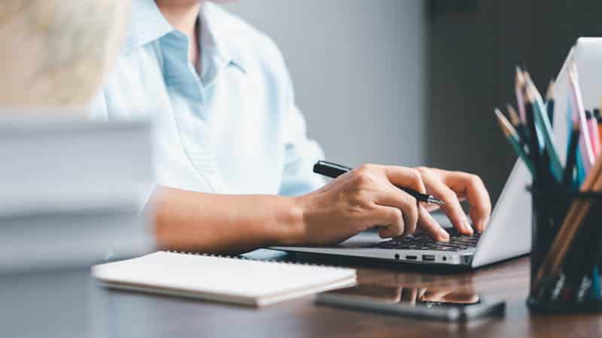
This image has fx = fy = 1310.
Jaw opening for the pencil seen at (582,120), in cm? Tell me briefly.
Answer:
Width-wise, the pencil seen at (582,120) comes in at 0.6 centimetres.
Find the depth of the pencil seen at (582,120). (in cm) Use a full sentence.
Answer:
The camera is separated from the pencil seen at (582,120) by 97.1 centimetres.
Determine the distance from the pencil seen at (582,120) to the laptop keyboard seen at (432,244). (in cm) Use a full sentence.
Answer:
The estimated distance from the laptop keyboard seen at (432,244) to the pencil seen at (582,120) is 29.7 centimetres.
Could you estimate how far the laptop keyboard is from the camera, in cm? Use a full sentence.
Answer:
Relative to the camera, the laptop keyboard sits at a depth of 123.5 centimetres.
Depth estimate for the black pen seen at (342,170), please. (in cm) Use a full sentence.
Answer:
The photo places the black pen seen at (342,170) at a depth of 144.7 centimetres.
